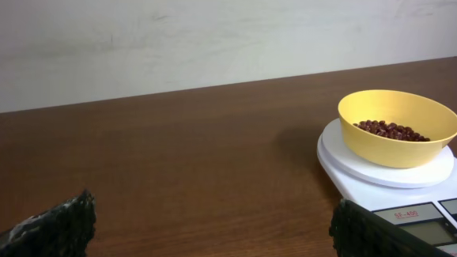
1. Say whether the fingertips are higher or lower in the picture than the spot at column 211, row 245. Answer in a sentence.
In the picture, the fingertips appear higher than the spot at column 211, row 245.
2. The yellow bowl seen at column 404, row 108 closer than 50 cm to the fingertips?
Yes.
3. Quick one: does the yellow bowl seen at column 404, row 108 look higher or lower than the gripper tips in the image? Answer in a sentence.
The yellow bowl seen at column 404, row 108 is higher in the image.
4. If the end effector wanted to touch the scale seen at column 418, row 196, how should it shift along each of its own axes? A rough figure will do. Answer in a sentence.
The hand-frame displacement from the fingertips to the scale seen at column 418, row 196 is 21 cm right, 12 cm down and 13 cm forward.
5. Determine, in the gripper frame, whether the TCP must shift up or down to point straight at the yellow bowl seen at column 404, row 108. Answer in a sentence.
To aim directly at the yellow bowl seen at column 404, row 108, the end effector must shift, in its own frame, down.
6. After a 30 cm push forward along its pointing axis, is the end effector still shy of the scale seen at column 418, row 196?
No.
